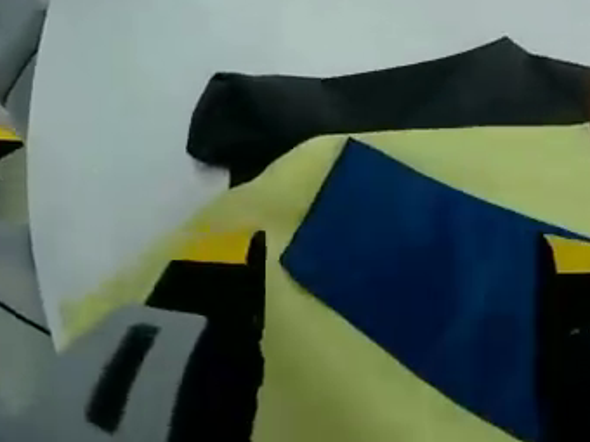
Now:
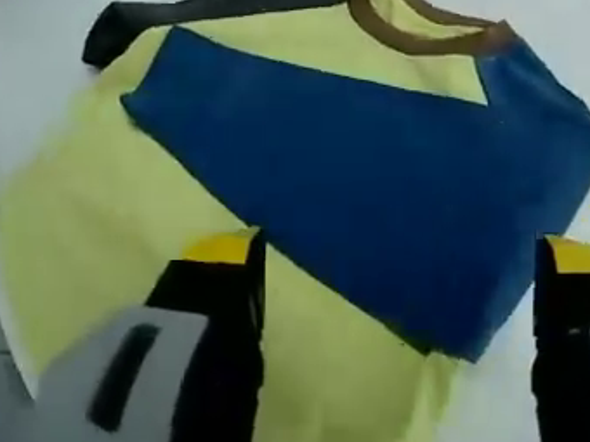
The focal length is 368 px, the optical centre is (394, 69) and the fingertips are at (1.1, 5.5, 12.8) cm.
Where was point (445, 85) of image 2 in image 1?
out of view
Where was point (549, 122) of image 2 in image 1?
out of view
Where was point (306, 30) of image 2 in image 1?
[549, 167]
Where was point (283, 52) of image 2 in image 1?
[522, 200]
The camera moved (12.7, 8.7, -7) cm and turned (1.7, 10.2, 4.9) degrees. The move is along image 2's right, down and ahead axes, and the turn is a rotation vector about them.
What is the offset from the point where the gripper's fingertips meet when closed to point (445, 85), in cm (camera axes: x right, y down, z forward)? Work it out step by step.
Same point in image 1: out of view, so can't triangulate
Estimated depth ≈ 23.3 cm
Right of the camera = (x − centre x) × depth ÷ focal length = (445 − 394) × 23.3 ÷ 368 = 3.2 cm
Down from the camera = (y − centre y) × depth ÷ focal length = (85 − 69) × 23.3 ÷ 368 = 1.0 cm
Offset = (right, down, depth) − fingertips = (3.2, 1.0, 23.3) − (1.1, 5.5, 12.8) = (2.1, -4.5, 10.5) cm
Between the fingers? no
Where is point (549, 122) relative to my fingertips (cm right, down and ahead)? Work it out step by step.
Same point in image 1: out of view, so can't triangulate
Estimated depth ≈ 20.7 cm
Right of the camera ≈ 9.4 cm
Down from the camera ≈ 3.2 cm
Offset = (right, down, depth) − fingertips = (9.4, 3.2, 20.7) − (1.1, 5.5, 12.8) = (8.3, -2.3, 7.9) cm
Between the fingers? no
